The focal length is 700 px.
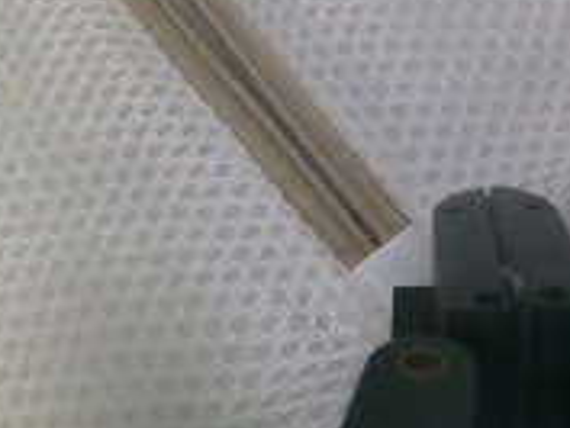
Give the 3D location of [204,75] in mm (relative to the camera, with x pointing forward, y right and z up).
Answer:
(119, -12, 23)

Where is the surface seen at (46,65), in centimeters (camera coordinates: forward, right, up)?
(12.5, -3.8, 2.4)

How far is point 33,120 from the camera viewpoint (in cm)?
11.9

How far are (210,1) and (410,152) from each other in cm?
5.1

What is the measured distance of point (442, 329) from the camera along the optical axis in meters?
0.073

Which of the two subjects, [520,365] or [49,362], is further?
[49,362]

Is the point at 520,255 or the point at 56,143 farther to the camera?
the point at 56,143

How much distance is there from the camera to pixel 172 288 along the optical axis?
100 millimetres

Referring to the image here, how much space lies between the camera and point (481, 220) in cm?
8.6

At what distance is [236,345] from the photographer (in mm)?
95

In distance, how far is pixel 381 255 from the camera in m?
0.095

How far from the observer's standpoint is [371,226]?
0.098 m

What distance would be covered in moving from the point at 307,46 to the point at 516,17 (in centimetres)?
3.4

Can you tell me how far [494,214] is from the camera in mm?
88

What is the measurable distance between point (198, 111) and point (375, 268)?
3.8 cm

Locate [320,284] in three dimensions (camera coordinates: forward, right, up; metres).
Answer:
(0.094, 0.005, -0.009)

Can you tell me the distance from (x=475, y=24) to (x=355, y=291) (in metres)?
0.049

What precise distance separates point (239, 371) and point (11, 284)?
1.41 inches

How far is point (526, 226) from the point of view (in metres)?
0.082

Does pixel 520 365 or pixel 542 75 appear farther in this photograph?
pixel 542 75
